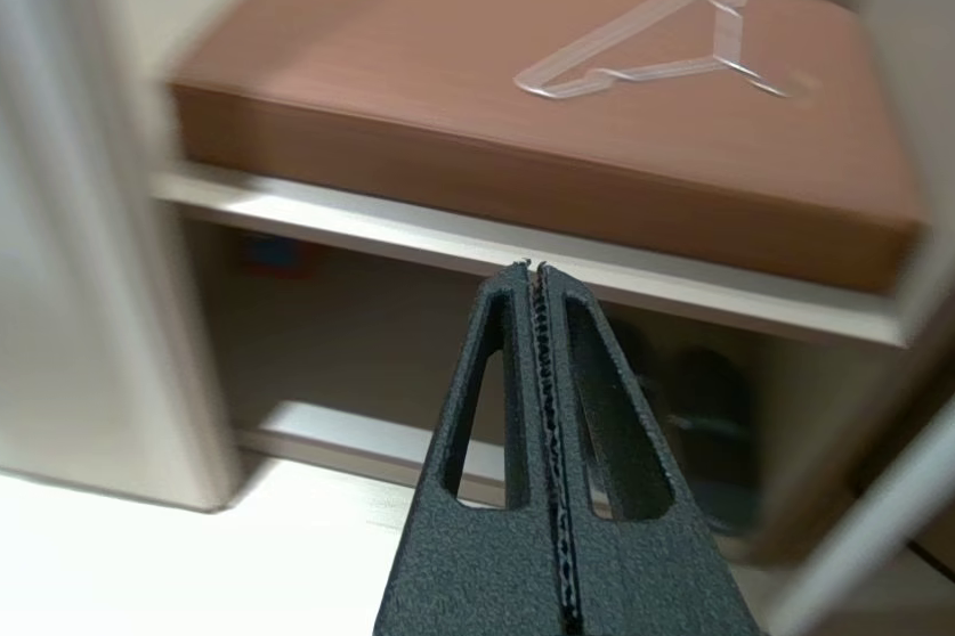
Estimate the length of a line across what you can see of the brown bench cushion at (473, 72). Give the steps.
Physical size ≈ 68.2 cm
Edge pixels: (217, 23), (906, 157)
Size in the image = √((906 − 217)² + (157 − 23)²) = 702 px
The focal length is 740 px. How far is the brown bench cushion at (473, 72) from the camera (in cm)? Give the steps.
Depth = focal length × physical size ÷ size in the image = 740 × 68.2 ÷ 702 = 71.9 cm
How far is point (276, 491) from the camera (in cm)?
97.2
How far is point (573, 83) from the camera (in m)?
0.717
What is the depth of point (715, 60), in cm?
77.2
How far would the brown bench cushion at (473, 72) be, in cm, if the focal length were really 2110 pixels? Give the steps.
Depth = focal length × physical size ÷ size in the image = 2110 × 68.2 ÷ 702 = 205.0 cm
